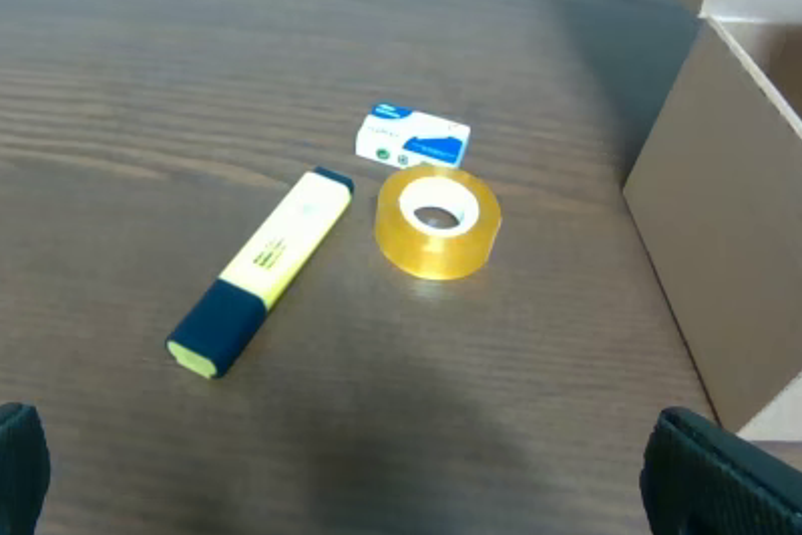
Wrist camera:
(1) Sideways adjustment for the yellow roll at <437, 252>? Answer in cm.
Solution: right: 4.2
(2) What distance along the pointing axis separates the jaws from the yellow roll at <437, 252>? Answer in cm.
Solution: 17.4
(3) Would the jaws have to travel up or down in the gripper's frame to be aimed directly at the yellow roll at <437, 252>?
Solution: down
